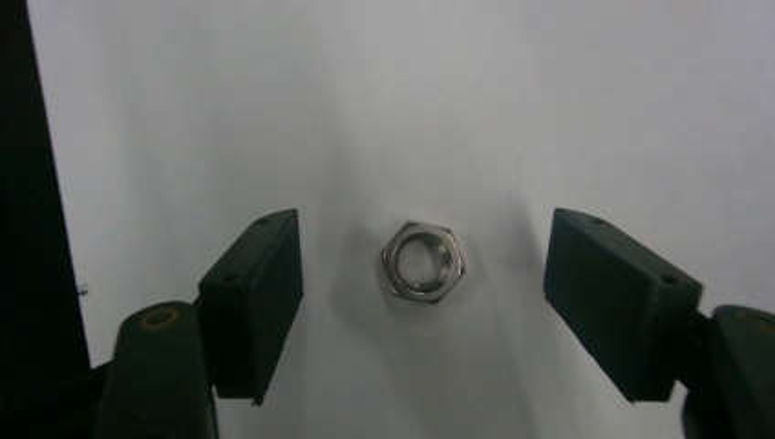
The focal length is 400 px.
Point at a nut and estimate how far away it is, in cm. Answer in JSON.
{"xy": [423, 291], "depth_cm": 10.6}
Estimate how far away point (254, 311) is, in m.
0.07
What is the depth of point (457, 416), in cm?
11.3
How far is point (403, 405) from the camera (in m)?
0.11
